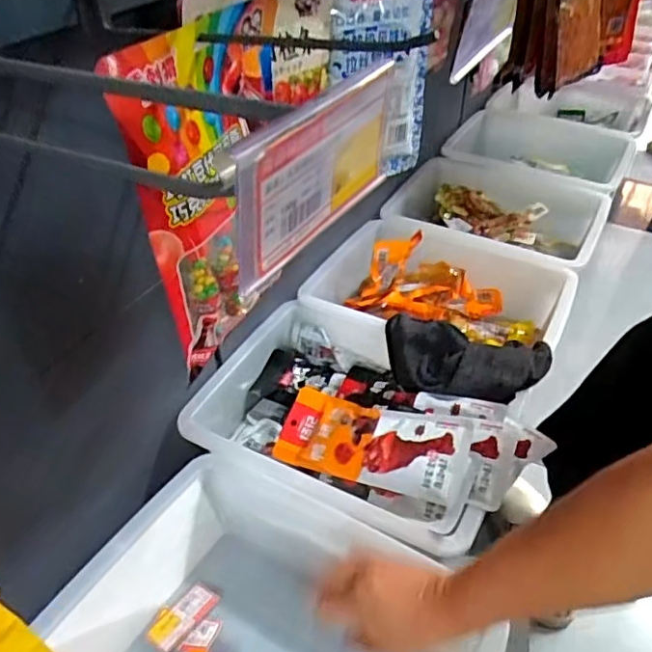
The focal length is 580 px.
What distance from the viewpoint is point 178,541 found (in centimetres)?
66.8

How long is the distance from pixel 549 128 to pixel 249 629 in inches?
45.55

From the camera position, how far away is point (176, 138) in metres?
0.373

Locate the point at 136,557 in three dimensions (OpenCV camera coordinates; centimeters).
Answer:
(-21.1, 25.8, 65.1)

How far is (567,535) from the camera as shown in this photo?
35.3 cm

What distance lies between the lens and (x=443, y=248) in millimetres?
939

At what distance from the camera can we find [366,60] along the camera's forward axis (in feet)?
2.191

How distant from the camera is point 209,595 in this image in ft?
2.038

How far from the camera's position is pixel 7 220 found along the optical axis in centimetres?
46.3

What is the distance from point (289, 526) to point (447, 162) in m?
0.807

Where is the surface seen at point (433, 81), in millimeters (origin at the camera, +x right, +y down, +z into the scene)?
(206, -467, 1102)

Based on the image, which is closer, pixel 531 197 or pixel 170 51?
pixel 170 51

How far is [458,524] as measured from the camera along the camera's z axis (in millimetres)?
565

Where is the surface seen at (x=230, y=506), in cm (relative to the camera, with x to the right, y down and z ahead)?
(-10.5, 20.1, 64.6)

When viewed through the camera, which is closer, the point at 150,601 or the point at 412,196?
the point at 150,601

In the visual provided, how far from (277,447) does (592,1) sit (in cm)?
92.0

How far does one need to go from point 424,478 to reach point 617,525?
0.884ft

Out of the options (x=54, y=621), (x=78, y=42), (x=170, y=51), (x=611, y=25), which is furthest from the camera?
(x=611, y=25)

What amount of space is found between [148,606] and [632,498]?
21.02 inches

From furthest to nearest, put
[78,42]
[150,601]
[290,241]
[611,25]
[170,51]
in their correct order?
[611,25]
[150,601]
[78,42]
[170,51]
[290,241]

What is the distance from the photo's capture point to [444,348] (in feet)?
2.432

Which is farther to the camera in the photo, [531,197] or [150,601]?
[531,197]

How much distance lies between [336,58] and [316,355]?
39.5 centimetres
